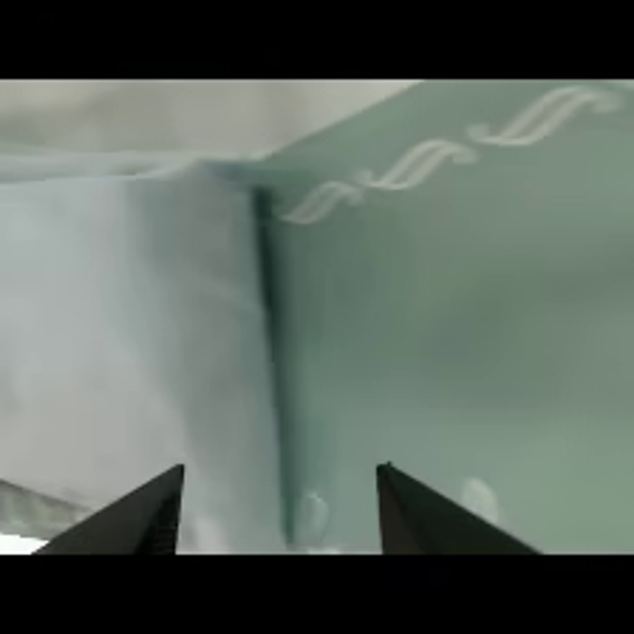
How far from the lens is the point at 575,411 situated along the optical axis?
16.0 centimetres

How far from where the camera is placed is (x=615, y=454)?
0.511 feet

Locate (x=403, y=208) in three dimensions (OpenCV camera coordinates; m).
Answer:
(0.035, -0.040, 0.177)

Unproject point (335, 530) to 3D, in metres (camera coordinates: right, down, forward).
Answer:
(0.021, 0.062, 0.224)

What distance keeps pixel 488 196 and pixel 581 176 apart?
22 mm

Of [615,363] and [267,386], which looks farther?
[267,386]

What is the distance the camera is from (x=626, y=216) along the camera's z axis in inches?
5.61

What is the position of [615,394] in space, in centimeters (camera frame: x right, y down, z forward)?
(8.0, 1.0, 15.3)

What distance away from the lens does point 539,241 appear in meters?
0.156

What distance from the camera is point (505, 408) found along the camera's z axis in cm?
17.2

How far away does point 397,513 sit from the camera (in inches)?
6.81

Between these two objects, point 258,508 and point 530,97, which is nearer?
point 530,97

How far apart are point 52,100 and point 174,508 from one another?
0.176m

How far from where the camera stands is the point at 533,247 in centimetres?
15.7

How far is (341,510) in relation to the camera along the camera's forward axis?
22.0 centimetres

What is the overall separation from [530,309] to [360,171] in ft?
0.198

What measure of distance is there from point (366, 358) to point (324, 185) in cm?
5.3

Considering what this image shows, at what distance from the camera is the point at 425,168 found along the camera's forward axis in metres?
0.170

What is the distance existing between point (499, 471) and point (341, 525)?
0.065 metres

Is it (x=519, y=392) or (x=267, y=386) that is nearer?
(x=519, y=392)

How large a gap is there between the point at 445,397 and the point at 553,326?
0.037m
